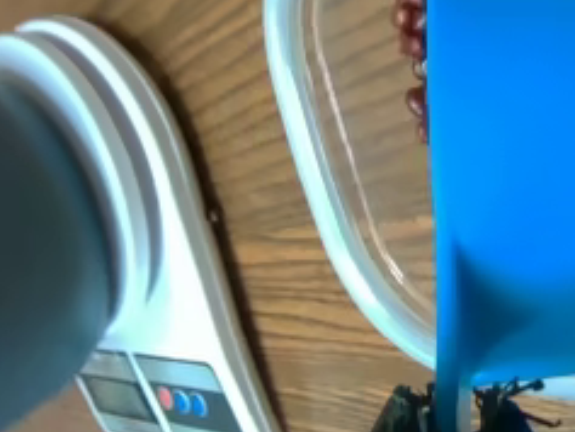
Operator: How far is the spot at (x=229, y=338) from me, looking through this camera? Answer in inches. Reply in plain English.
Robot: Relative to the camera, the spot at (x=229, y=338) sits at a depth of 14.0in.
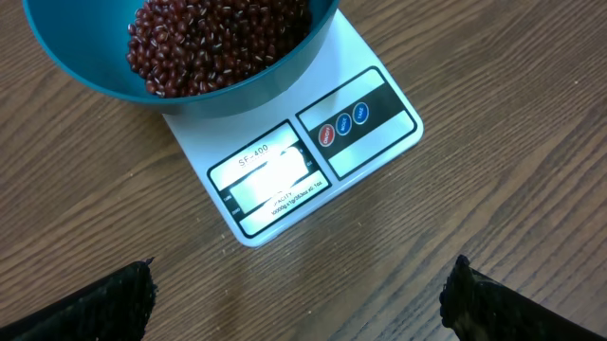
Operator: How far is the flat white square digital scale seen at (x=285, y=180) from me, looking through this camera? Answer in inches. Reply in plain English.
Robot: Relative to the camera, the flat white square digital scale seen at (x=285, y=180) sits at a depth of 8.3in.
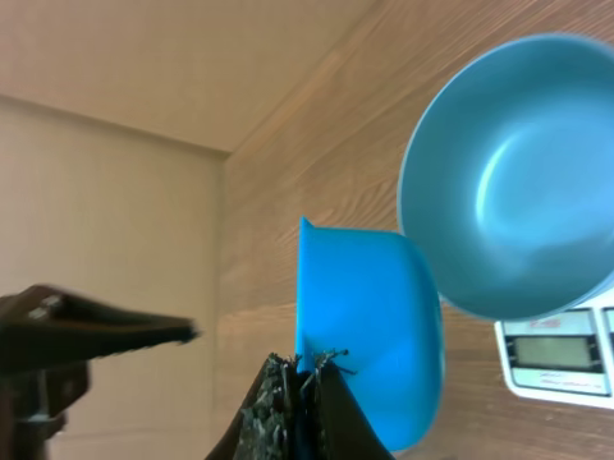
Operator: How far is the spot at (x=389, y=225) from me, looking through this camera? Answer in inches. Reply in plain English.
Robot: Relative to the camera, the spot at (x=389, y=225) sits at a depth of 18.6in.
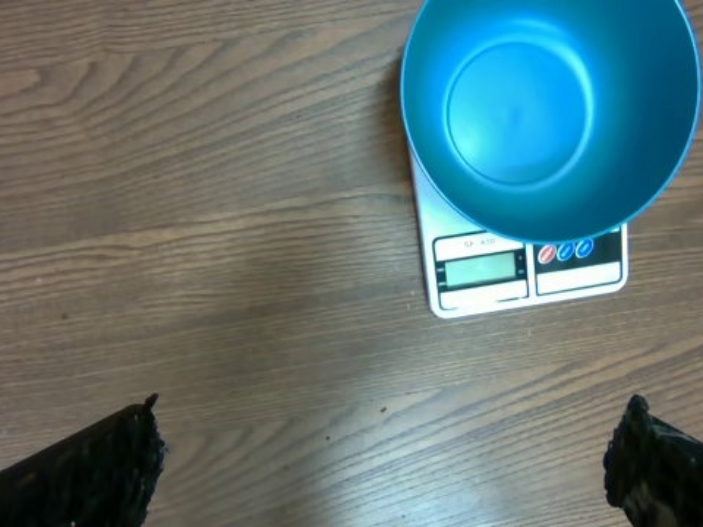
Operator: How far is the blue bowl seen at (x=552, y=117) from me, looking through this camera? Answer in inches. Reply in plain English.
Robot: Relative to the camera, the blue bowl seen at (x=552, y=117) sits at a depth of 12.3in.
